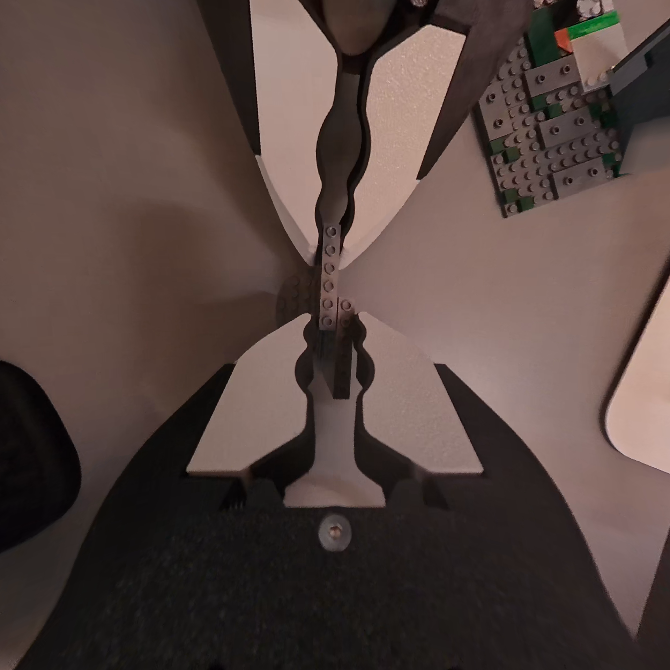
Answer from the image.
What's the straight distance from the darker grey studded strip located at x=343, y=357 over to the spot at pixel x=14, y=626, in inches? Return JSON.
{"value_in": 12.6}

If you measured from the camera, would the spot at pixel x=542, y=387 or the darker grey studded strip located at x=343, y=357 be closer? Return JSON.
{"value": "darker grey studded strip located at x=343, y=357"}

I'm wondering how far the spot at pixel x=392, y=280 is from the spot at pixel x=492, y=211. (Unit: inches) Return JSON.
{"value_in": 3.2}

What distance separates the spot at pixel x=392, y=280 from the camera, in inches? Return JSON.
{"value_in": 7.5}

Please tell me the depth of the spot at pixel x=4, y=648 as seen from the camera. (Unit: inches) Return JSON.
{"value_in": 8.1}

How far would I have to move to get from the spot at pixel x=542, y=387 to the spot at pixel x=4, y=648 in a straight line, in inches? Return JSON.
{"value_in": 17.0}

